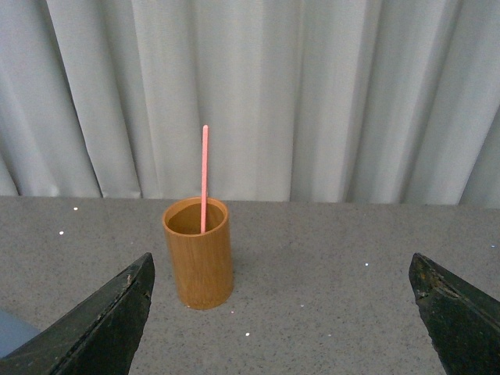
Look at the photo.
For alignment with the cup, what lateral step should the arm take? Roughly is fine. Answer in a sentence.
Measured sideways from the fingers, the position of the cup is 66 mm left.
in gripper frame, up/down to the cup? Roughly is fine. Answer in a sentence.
In the end effector frame, the vertical misalignment between the approach axis and the cup is 192 mm down.
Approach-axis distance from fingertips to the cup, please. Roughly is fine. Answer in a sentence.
Along the gripper's pointing direction, the cup lies ahead of the fingertips by 203 mm.
